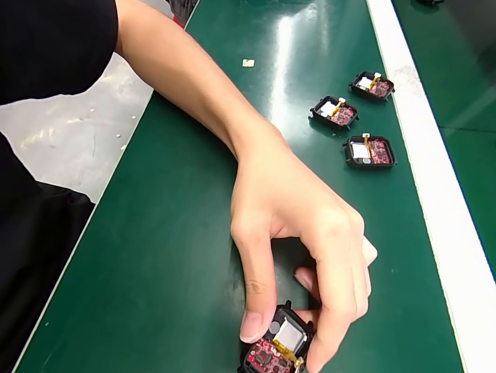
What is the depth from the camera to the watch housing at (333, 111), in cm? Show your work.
Edges: (318, 102), (349, 129)
True size across the view ≈ 4.7 cm
Size in the image = sqrt((349 - 318)^2 + (129 - 102)^2) = 41 px
Focal length ≈ 240 px
Depth = focal length * true size / size in the image = 240 * 4.7 / 41 = 27.5 cm
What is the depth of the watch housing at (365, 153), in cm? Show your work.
Edges: (344, 150), (392, 151)
True size across the view ≈ 4.9 cm
Size in the image = sqrt((392 - 344)^2 + (151 - 150)^2) = 48 px
Depth = focal length * true size / size in the image = 240 * 4.9 / 48 = 24.5 cm
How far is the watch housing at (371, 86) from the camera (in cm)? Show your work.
Edges: (356, 76), (388, 98)
True size across the view ≈ 4.7 cm
Size in the image = sqrt((388 - 356)^2 + (98 - 76)^2) = 39 px
Depth = focal length * true size / size in the image = 240 * 4.7 / 39 = 28.9 cm
